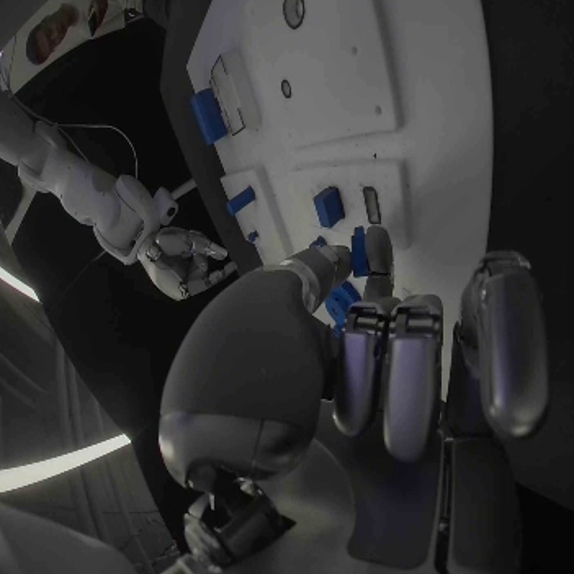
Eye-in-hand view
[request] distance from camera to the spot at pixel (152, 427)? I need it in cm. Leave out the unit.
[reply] 123.4
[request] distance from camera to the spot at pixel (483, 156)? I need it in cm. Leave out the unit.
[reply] 6.9
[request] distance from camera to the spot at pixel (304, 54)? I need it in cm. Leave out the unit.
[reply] 11.2
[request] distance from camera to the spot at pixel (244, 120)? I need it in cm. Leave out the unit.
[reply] 19.2
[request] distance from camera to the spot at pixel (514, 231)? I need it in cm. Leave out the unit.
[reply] 7.4
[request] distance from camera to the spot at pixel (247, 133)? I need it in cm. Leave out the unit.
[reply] 23.5
